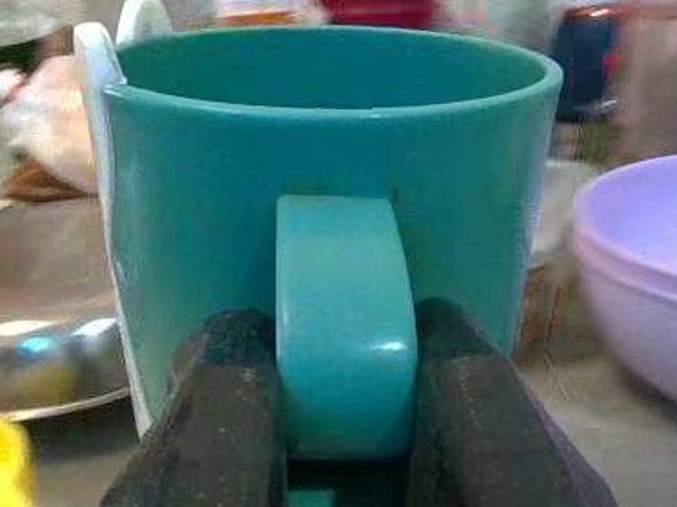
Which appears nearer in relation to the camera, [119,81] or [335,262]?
[335,262]

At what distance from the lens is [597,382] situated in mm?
286

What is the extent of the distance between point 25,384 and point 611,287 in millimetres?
215

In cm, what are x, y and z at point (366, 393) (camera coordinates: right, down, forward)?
(0.3, 1.4, 7.3)

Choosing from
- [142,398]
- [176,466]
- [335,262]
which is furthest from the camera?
[142,398]

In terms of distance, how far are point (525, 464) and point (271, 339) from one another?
0.102 feet

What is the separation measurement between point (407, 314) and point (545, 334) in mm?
246

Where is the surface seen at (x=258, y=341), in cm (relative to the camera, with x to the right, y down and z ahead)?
(-0.9, 1.0, 8.0)

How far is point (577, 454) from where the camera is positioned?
0.215ft

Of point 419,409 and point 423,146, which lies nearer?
point 419,409

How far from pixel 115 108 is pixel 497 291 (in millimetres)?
68

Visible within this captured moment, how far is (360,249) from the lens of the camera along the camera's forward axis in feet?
0.279

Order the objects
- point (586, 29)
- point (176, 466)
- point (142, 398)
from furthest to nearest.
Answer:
point (586, 29) → point (142, 398) → point (176, 466)

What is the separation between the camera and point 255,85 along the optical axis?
172mm

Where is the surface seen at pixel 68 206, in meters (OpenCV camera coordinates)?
(-0.138, -0.024, 0.369)

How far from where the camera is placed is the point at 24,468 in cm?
18.9

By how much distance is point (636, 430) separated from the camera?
0.839ft

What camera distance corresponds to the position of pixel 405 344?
0.244ft

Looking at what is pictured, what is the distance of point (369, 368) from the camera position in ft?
0.239

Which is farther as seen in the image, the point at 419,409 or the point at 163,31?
the point at 163,31

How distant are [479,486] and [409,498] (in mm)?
19

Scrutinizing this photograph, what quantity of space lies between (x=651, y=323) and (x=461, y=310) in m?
0.171

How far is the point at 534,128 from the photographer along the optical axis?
11.3 centimetres
